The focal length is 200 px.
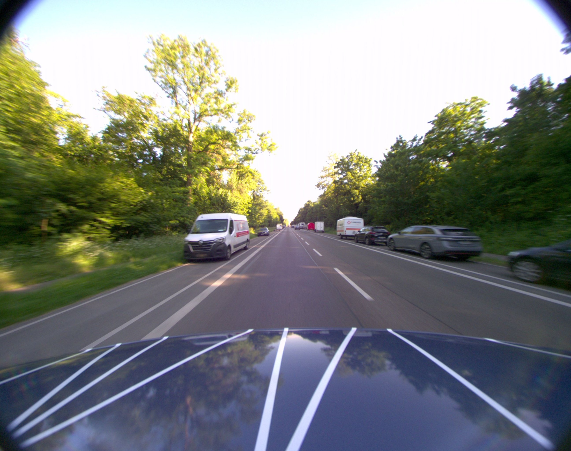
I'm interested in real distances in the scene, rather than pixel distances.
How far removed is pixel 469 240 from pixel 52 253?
56.9 feet

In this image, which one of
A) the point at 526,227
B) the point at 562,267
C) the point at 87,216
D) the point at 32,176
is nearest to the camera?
the point at 562,267

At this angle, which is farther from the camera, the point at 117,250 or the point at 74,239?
the point at 117,250

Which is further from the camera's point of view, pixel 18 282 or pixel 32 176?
pixel 32 176

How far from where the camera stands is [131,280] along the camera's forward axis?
6.66 metres

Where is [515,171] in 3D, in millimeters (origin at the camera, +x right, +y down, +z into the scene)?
(15581, -3853, 13673)

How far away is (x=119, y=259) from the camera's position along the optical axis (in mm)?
10424

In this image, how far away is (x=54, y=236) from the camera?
31.5ft

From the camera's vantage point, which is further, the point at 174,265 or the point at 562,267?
the point at 174,265

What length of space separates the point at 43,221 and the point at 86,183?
368 centimetres

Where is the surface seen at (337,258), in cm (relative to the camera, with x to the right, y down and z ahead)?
(245, 150, 970)

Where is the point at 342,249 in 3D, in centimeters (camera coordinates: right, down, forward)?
(372, 145, 1328)

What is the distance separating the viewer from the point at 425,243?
915cm

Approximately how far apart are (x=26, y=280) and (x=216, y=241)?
616 cm

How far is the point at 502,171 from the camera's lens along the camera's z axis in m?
16.1

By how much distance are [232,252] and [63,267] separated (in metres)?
6.48

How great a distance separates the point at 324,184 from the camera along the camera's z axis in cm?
5176

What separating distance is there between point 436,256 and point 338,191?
128ft

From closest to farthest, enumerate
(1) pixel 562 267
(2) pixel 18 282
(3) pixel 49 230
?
(1) pixel 562 267 < (2) pixel 18 282 < (3) pixel 49 230

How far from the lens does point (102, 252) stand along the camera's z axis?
10455 mm

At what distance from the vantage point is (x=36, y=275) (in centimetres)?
703

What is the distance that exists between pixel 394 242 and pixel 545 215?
9685mm

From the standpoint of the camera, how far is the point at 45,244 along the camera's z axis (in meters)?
9.17
